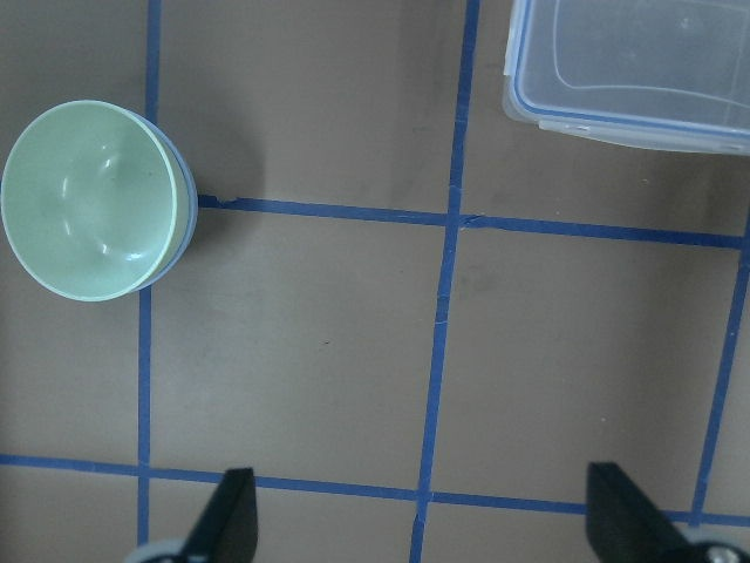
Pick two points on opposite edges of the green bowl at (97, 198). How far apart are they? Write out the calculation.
True span ≈ 14.0 cm
Edge pixels: (26, 269), (161, 134)
Span in pixels = sqrt((161 - 26)^2 + (269 - 134)^2) = 191 px
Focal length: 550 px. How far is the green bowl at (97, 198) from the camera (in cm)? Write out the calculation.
Depth = focal length * true span / span in pixels = 550 * 14.0 / 191 = 40.3 cm
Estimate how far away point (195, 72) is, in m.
0.43
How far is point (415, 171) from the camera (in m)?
0.43
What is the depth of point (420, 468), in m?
0.47
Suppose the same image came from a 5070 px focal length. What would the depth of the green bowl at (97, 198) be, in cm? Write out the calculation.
Depth = focal length * true span / span in pixels = 5070 * 14.0 / 191 = 371.6 cm
